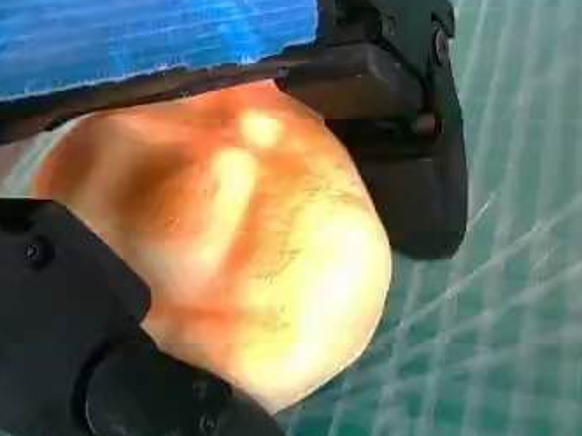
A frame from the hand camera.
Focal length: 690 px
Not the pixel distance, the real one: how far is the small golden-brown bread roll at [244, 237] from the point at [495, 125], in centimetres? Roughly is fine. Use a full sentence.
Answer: Between the small golden-brown bread roll at [244, 237] and the point at [495, 125], the distance is 11 centimetres.
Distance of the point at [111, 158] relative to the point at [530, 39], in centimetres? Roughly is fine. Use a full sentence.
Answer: Taking depth into account, the point at [530, 39] and the point at [111, 158] are 16 centimetres apart.
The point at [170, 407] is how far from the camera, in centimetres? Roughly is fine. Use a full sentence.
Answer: Measured from the camera, the point at [170, 407] is 9 centimetres away.
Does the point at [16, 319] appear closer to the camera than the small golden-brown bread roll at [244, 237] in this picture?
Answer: Yes
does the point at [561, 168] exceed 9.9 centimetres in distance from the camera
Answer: Yes
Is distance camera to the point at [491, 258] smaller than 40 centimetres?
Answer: Yes
